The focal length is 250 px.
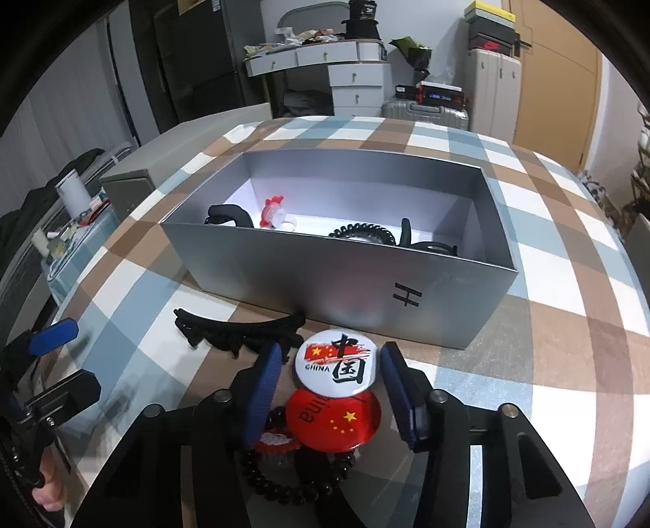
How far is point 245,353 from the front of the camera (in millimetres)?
134

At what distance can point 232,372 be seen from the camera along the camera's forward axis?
0.127 meters

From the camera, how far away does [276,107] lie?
5.326 feet

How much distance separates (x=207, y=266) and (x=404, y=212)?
144 mm

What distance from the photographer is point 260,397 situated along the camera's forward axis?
0.265ft

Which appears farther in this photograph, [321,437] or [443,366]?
[443,366]

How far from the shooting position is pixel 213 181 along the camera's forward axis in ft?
0.506

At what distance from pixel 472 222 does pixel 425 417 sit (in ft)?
0.415

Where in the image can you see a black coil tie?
(361, 234)

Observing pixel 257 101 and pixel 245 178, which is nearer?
pixel 245 178

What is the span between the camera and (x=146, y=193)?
0.343m

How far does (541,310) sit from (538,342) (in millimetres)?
28

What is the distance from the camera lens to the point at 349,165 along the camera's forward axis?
16.6cm

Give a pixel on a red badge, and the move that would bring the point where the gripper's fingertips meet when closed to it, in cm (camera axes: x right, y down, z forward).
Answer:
(333, 418), offset (-0.1, 2.1, -3.5)

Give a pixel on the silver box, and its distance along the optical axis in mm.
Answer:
(325, 268), 108 mm

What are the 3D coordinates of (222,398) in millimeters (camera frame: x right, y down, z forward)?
(-37, 39, 72)

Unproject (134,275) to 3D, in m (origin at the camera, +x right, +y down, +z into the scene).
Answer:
(-0.196, -0.006, 0.191)

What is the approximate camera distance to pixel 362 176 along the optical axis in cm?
17.0

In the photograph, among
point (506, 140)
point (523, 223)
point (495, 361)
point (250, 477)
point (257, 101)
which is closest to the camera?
point (250, 477)

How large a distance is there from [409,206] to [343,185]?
0.170ft

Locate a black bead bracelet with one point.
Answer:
(274,488)

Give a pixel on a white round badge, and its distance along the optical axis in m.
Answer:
[337,362], 0.116 m
